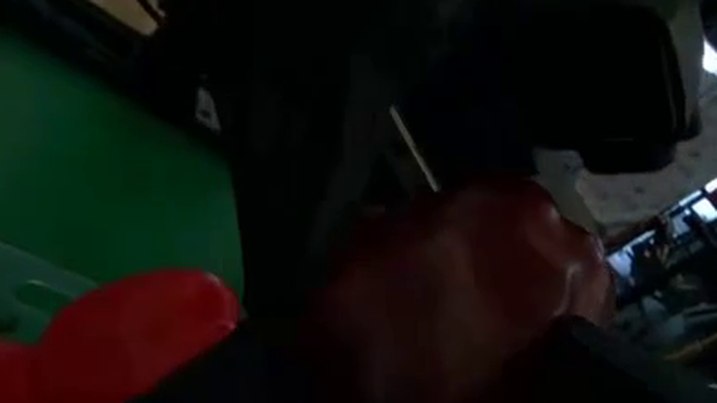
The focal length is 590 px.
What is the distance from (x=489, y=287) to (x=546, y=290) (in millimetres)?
10

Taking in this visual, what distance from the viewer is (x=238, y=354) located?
0.084 m

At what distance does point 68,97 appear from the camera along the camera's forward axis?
453mm

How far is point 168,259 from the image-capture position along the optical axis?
425 mm

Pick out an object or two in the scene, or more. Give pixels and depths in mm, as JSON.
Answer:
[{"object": "apple", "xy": [457, 347], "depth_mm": 100}]

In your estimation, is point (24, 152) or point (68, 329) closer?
point (68, 329)

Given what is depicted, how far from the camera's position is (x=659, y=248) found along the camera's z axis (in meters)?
3.577

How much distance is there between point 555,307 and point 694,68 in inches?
3.92

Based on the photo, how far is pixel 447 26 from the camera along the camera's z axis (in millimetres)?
136

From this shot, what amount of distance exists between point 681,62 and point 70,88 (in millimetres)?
434

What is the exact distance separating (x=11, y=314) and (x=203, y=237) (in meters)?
0.212

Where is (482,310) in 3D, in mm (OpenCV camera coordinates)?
(22, 20, 104)

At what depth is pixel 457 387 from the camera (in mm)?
98

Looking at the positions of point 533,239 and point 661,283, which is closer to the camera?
point 533,239

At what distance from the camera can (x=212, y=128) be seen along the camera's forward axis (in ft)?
1.765

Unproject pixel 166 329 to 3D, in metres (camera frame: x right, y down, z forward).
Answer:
(-0.074, 0.050, 0.227)

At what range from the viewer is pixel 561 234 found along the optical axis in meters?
0.115

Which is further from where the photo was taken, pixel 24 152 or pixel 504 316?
pixel 24 152
